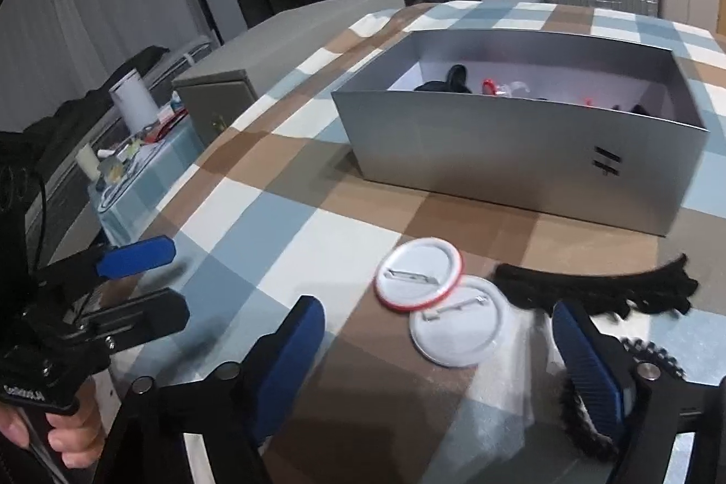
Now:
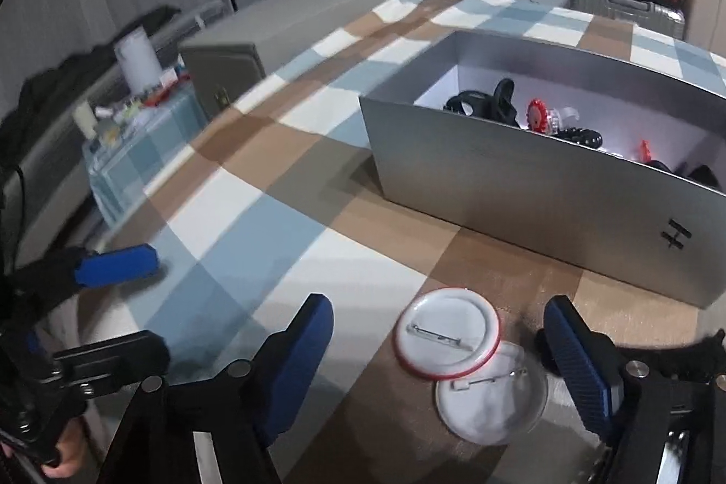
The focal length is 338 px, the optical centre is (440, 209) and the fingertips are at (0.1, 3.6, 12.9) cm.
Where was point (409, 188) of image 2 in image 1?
[383, 166]
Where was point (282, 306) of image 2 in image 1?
[281, 275]
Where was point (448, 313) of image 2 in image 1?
[417, 256]
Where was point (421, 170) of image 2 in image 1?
[389, 147]
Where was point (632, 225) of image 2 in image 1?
[568, 160]
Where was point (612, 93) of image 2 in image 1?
[559, 64]
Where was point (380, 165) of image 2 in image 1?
[357, 151]
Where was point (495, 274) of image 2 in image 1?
[459, 225]
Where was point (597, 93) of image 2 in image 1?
[545, 66]
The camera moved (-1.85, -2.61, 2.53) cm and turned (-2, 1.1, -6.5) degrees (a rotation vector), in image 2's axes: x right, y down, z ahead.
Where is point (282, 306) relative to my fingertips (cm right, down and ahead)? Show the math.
In image 1: (281, 275)
Lens distortion: too large to triangulate
Depth by eye ≈ 14.3 cm
Right of the camera ≈ -7.5 cm
Down from the camera ≈ 4.6 cm
From the fingertips = (right, down, depth) − fingertips = (-7.5, 4.6, 14.3) − (0.1, 3.6, 12.9) = (-7.6, 1.0, 1.4) cm
If I closed now, would that point be between the fingertips? no
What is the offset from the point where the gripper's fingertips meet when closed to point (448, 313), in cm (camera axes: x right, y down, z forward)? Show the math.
In image 1: (417, 256)
Lens distortion: small
With the camera's turn undone = (417, 256) rotated by (2, -1.1, 6.5) degrees = (406, 241)
Shift in y = 241 − 313 = -72 px
Pixels from centre = 241 − 209 = 32 px
Depth = (focal length × move down − pixels from centre × move ahead) / shift = (338 × (-2.61) − 32 × 2.53) / (-72) = (-882.18 − 80.96) / (-72) = -963.14 / (-72) = 13.4 cm
Right of the camera ≈ 0.3 cm
Down from the camera ≈ 4.3 cm
From the fingertips = (right, down, depth) − fingertips = (0.3, 4.3, 13.4) − (0.1, 3.6, 12.9) = (0.2, 0.7, 0.5) cm
If I closed now, would that point be between the fingertips? yes
